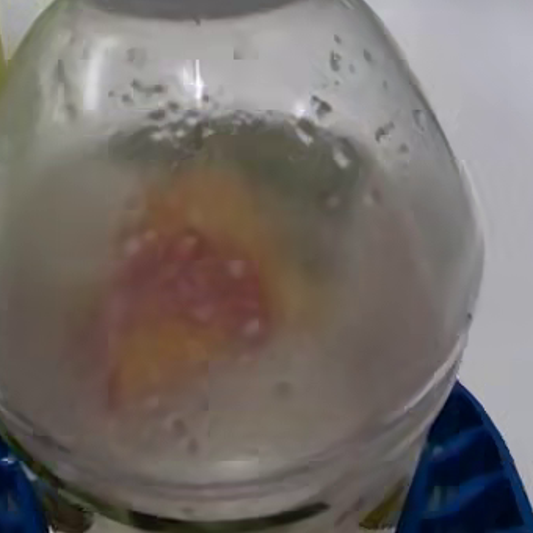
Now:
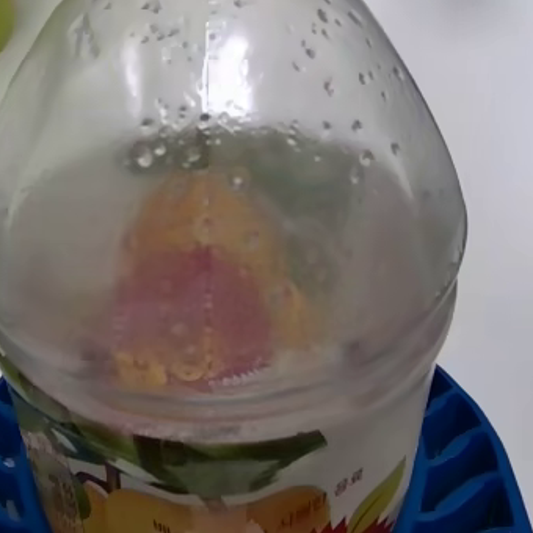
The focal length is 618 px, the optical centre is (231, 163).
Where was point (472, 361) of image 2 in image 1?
out of view
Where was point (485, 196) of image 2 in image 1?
out of view
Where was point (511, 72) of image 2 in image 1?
out of view
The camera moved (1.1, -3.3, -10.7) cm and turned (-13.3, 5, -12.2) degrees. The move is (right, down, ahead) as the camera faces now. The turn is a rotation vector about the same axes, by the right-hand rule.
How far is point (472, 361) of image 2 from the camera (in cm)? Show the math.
Match in image 1: out of view, so can't triangulate
Estimated depth ≈ 34.0 cm
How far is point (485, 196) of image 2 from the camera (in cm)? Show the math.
Match in image 1: out of view, so can't triangulate
Estimated depth ≈ 40.8 cm
